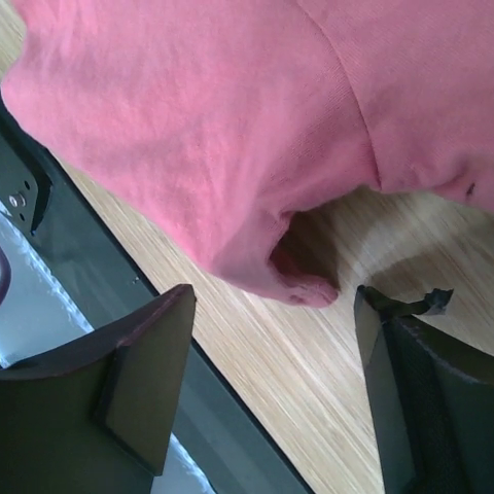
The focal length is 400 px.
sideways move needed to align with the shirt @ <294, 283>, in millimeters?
right by 8 mm
